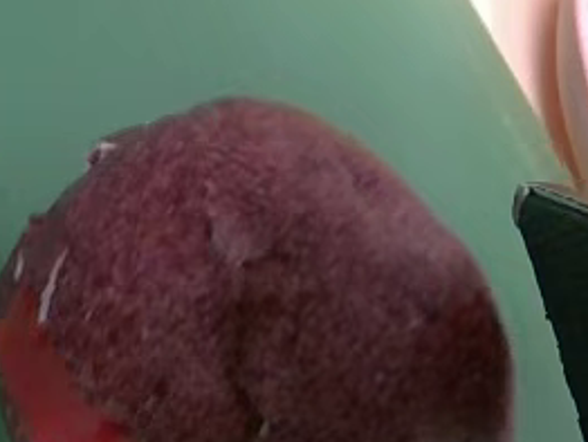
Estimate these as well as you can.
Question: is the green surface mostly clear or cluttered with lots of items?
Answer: Mostly clear

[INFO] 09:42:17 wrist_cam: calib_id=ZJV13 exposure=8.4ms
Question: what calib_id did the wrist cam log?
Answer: The logged calib_id is ZJV13.

Question: the depth at the dark red ball at <254, 362>?
Answer: roughly 91mm

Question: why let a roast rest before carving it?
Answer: Resting lets the juices settle back through the meat so less runs out when you cut it.

Question: Say the depth of the spot at <106, 295>.
Answer: roughly 93mm

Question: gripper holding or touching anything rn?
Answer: It doesn't appear to be holding or touching anything; there's a visible gap beside the dark finger at the right edge.

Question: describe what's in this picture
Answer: A close-up of a large, rounded, speckled maroon object with a bright red patch at lower left, against a green surface, with a dark gripper finger at the right edge and something pale pink in the top right corner.

